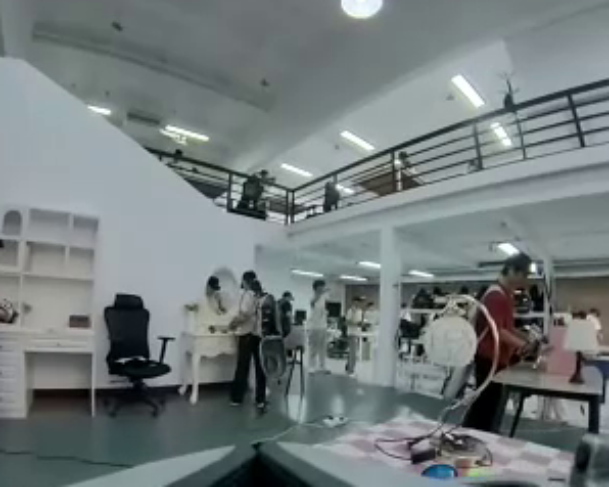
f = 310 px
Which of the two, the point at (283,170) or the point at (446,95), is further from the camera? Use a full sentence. Comparing the point at (446,95) and the point at (283,170), the more distant object is the point at (283,170).
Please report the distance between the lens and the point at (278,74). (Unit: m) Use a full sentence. The z-distance from the camera to the point at (278,74) is 6.34 metres.
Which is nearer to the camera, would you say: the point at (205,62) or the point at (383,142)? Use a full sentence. Weighing the point at (205,62) against the point at (383,142) for camera distance, the nearer is the point at (205,62).
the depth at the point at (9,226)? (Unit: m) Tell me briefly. The depth of the point at (9,226) is 2.10 metres.
